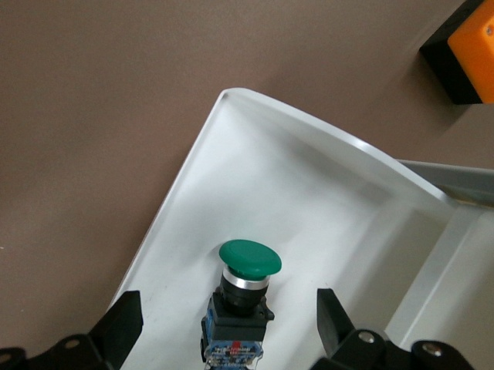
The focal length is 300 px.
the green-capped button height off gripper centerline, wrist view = Up: 1.6 cm
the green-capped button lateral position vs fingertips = Right: 1.2 cm
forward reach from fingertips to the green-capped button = 0.7 cm
